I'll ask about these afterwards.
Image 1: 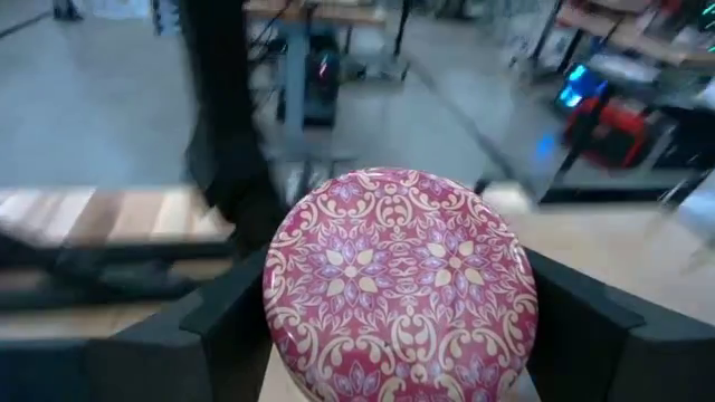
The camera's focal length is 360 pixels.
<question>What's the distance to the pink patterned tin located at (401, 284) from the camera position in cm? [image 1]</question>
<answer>7.4</answer>
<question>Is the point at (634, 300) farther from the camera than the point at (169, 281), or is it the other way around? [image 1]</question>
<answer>point at (169, 281)</answer>
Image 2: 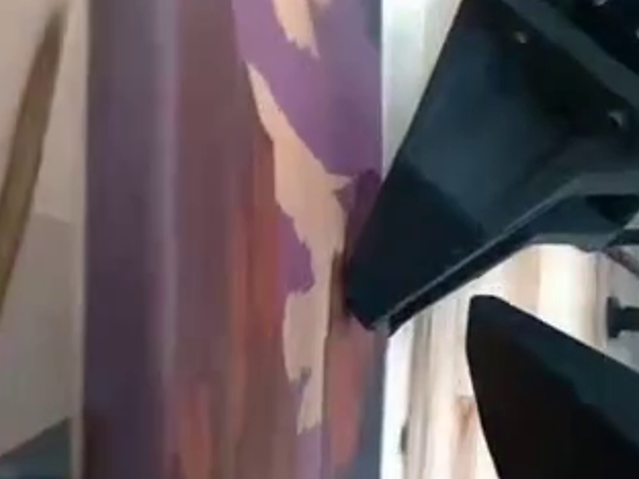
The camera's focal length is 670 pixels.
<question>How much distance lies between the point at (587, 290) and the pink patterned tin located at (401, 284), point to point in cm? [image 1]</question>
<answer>3.8</answer>
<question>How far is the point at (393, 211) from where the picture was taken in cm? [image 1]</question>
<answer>8.4</answer>
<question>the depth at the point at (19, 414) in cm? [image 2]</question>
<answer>10.3</answer>
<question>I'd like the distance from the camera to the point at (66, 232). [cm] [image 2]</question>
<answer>11.0</answer>
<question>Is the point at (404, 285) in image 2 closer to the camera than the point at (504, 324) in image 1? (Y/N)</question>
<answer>N</answer>
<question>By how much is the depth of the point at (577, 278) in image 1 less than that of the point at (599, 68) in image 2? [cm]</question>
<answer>4.3</answer>
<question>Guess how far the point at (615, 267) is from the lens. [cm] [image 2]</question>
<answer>47.3</answer>
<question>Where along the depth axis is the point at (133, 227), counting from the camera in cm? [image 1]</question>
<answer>41.3</answer>
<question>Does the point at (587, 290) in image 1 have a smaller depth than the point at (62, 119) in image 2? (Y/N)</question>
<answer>Y</answer>
